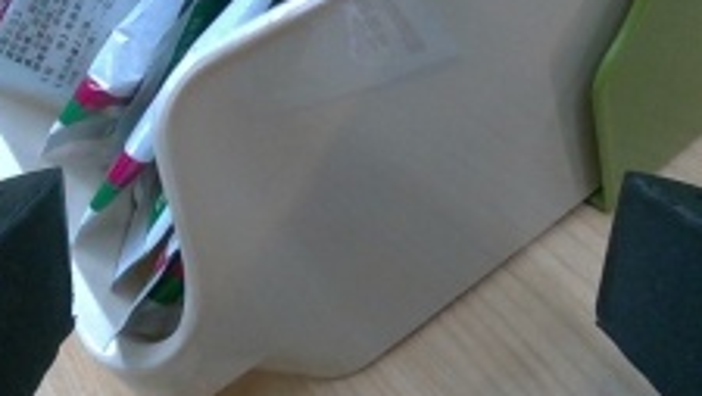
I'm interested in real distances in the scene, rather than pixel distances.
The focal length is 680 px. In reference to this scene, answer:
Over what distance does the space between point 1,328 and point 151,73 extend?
3.97 inches

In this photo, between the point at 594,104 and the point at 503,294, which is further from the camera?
the point at 503,294

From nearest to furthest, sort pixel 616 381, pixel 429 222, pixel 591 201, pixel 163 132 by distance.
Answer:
pixel 163 132 → pixel 429 222 → pixel 616 381 → pixel 591 201

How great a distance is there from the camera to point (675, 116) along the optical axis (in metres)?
0.195

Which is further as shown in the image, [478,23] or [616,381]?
[616,381]

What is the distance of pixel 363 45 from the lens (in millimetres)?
99

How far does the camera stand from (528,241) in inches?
7.60

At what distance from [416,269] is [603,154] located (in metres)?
0.057

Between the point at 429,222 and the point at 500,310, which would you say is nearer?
the point at 429,222

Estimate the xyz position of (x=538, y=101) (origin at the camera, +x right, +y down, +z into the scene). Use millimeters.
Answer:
(38, -20, 145)

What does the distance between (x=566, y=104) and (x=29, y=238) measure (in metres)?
0.119

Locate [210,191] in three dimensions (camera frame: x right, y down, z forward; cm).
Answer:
(-2.0, -0.1, 9.6)

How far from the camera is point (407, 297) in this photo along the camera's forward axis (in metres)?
0.164

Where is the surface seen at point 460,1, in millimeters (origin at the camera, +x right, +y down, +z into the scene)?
(17, -31, 107)

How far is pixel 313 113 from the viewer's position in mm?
101

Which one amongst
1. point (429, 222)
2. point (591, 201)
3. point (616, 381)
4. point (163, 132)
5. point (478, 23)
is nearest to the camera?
point (163, 132)

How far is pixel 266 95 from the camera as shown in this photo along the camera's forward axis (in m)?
0.092

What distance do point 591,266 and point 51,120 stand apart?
0.508ft

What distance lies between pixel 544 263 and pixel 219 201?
0.122 m

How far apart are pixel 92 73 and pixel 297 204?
0.080 m

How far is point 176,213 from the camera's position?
0.310 ft

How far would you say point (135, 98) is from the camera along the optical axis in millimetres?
162

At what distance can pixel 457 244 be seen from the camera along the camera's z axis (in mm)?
164
